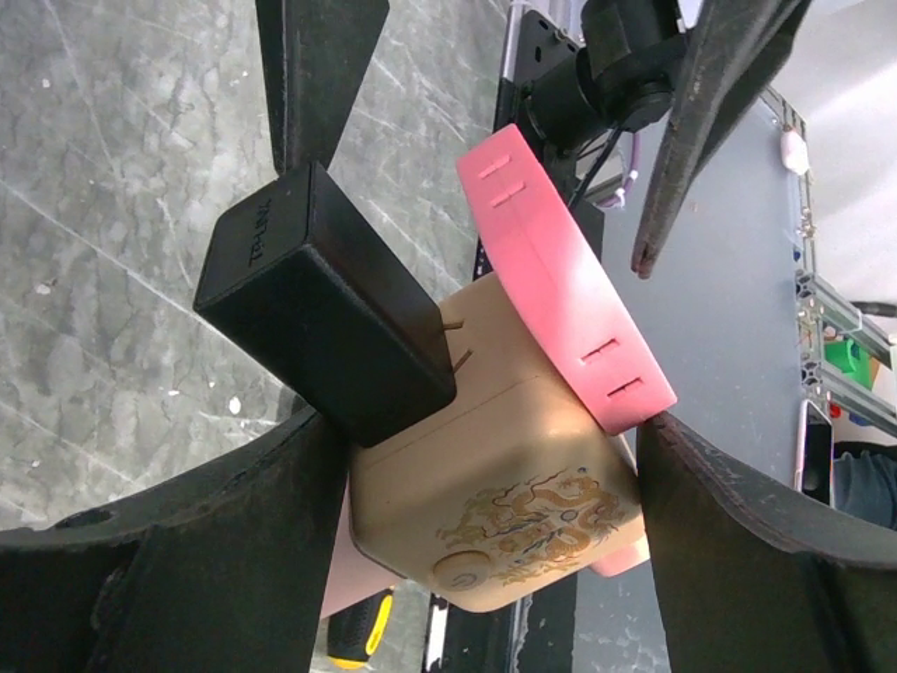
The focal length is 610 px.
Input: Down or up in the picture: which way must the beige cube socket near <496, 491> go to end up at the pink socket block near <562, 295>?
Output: Up
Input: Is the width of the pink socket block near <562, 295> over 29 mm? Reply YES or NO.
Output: NO
